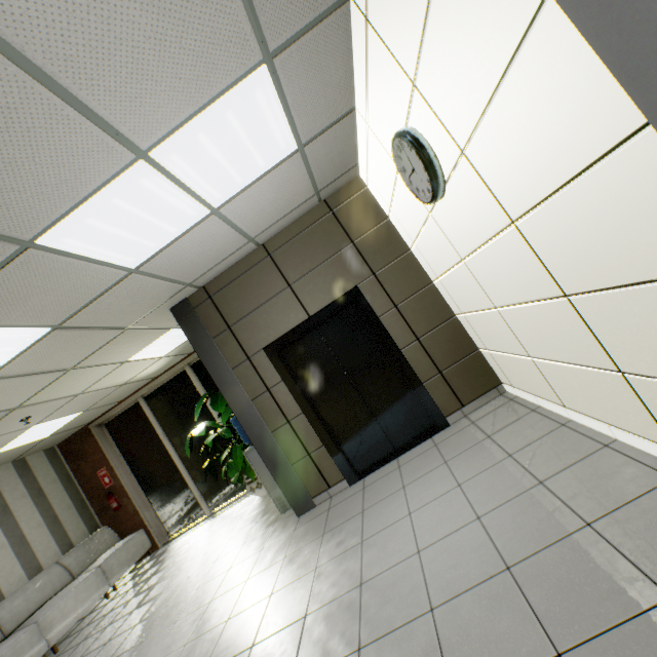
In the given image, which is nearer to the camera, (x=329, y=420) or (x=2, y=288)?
(x=2, y=288)

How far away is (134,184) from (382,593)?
3.30 m

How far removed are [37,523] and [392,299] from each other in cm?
823

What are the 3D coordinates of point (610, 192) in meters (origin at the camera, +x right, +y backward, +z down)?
(1.03, -1.21, -0.50)

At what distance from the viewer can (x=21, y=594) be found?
562 cm

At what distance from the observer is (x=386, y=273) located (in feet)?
13.8

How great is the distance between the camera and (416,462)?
12.2 ft

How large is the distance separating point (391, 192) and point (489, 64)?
2.17 meters

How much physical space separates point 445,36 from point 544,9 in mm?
567

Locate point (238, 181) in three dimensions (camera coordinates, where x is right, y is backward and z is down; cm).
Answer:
(-80, -293, -131)

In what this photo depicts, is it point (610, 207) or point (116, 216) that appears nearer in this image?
point (610, 207)

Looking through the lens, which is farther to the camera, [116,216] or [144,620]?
[144,620]

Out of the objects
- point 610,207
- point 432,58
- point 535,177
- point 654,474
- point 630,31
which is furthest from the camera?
point 654,474

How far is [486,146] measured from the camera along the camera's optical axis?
1677 mm

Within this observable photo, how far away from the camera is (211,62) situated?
185cm

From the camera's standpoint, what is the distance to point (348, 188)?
14.0ft

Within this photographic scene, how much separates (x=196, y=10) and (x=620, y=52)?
1772 millimetres

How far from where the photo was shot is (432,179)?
7.37 ft

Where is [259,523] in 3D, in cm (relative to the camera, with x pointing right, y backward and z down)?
(-106, -502, 297)

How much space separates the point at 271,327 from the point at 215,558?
346 centimetres

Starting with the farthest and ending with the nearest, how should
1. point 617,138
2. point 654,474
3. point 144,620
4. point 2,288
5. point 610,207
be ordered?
point 144,620 → point 2,288 → point 654,474 → point 610,207 → point 617,138

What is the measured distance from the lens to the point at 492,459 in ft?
9.52

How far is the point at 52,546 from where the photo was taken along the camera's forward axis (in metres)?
6.56
